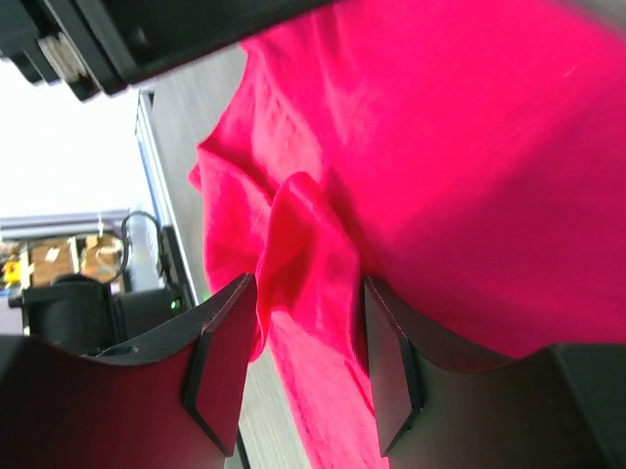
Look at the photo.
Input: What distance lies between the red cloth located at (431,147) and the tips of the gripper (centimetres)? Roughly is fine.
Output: approx 7 cm
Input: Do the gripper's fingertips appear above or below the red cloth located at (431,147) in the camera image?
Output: below
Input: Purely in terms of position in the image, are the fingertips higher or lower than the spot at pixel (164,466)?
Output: higher
